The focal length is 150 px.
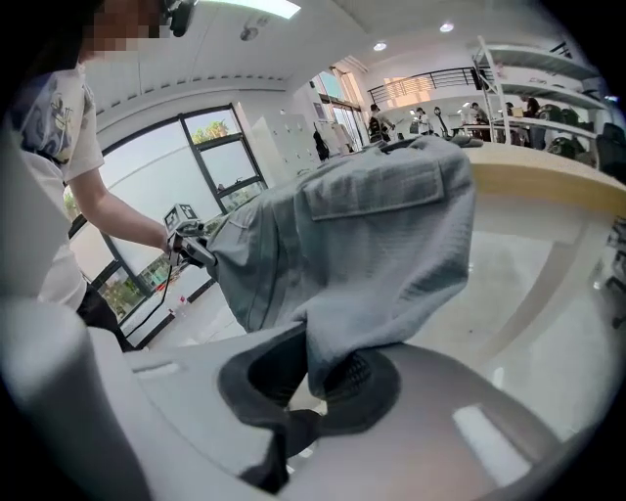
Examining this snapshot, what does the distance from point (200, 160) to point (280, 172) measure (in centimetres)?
129.4

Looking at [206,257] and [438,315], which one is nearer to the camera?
[206,257]

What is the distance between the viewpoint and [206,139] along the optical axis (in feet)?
5.612

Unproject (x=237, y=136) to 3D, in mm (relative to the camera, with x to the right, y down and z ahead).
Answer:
(-1354, -2033, 2016)

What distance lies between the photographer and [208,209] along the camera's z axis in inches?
77.56

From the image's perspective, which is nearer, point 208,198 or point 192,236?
point 192,236

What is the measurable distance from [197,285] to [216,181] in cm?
163.1

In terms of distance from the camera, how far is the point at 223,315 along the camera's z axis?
123.8 centimetres

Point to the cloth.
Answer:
(363, 246)

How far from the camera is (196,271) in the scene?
1.720 metres

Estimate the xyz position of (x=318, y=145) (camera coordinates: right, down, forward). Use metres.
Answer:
(0.090, -2.353, 2.825)

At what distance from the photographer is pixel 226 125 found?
186.9 cm

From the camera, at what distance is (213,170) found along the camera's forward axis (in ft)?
6.301

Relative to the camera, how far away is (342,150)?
3070 millimetres

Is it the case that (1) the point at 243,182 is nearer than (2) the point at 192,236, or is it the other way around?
(2) the point at 192,236

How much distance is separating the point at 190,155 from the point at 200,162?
0.690ft

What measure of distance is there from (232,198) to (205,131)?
4.098 ft

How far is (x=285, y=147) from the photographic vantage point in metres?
1.989
